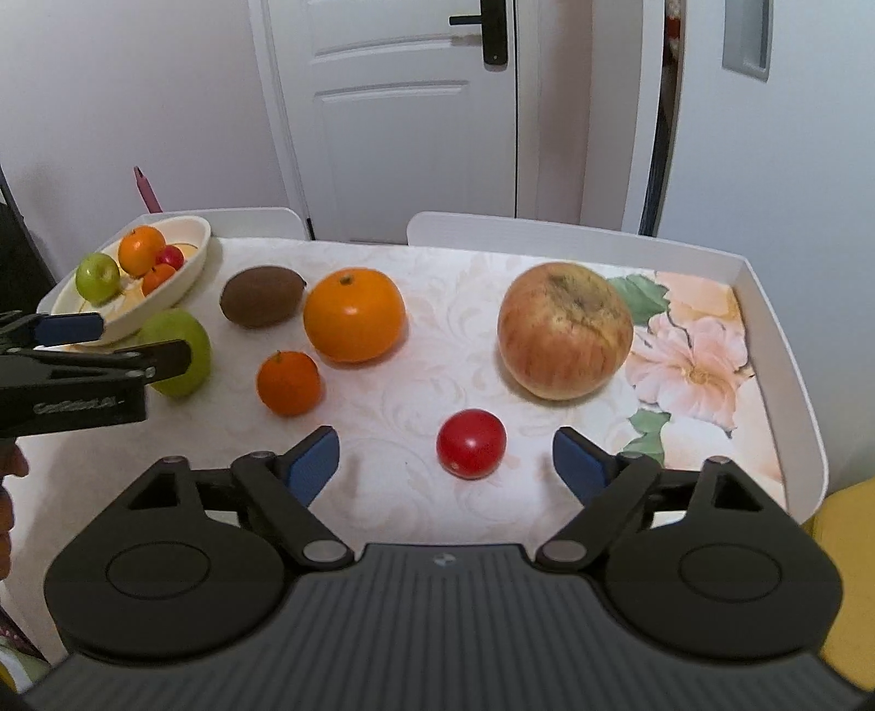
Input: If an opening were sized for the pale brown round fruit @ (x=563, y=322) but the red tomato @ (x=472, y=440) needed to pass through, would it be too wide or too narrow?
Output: too wide
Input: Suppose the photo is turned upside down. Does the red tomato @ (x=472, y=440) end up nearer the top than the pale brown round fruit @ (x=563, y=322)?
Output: yes
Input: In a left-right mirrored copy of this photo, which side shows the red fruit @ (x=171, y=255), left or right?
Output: right
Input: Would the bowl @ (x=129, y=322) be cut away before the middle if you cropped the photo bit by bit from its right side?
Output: no
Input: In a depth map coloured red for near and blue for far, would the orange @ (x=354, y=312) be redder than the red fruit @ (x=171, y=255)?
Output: yes
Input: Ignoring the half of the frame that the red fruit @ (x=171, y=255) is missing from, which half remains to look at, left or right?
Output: left
